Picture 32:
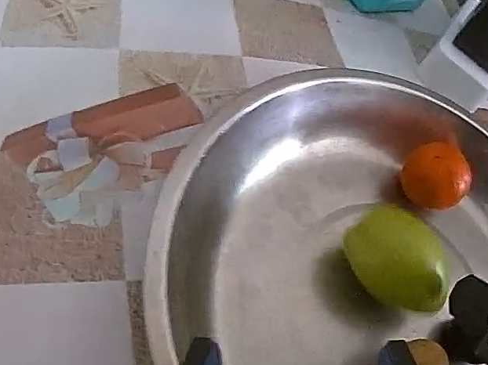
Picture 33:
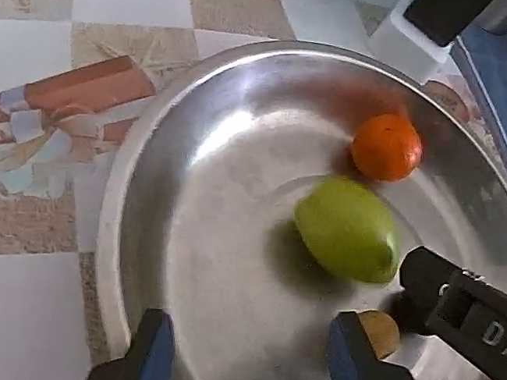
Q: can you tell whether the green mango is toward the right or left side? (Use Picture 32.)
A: Right.
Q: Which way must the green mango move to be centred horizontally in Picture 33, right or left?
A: Left.
